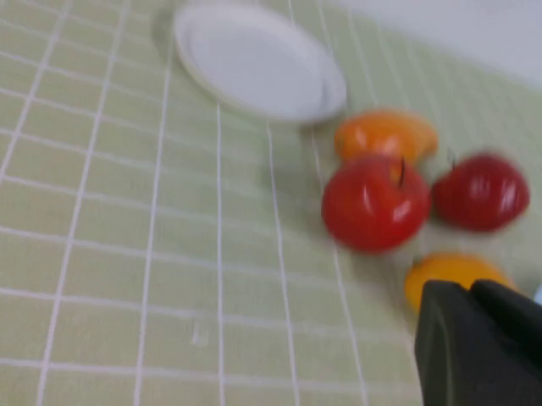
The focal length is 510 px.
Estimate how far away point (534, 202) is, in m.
0.569
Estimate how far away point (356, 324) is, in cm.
36.0
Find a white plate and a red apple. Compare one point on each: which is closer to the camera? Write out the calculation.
White plate: at (262, 65), depth ≈ 52.6 cm
Red apple: at (377, 199), depth ≈ 35.9 cm
Compare the depths: 35.9 < 52.6
Closer to the camera: red apple
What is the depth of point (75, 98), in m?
0.391
